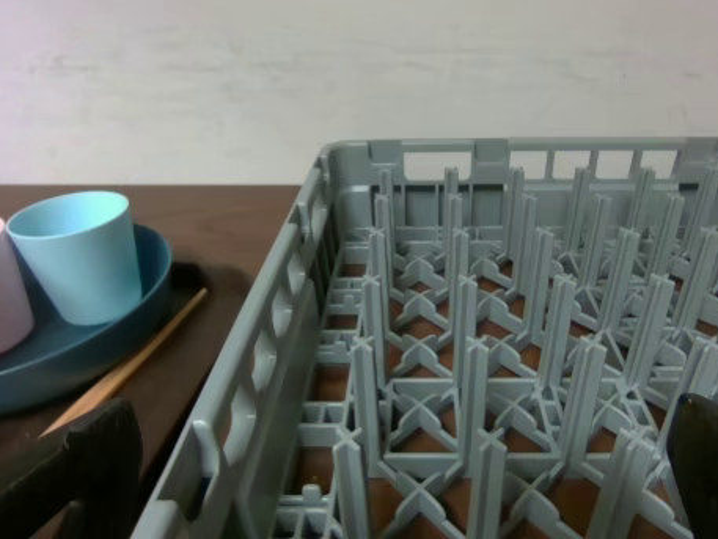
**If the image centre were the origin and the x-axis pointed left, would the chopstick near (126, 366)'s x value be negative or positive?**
positive

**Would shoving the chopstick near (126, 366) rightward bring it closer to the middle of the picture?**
yes

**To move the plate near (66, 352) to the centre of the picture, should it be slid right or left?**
right

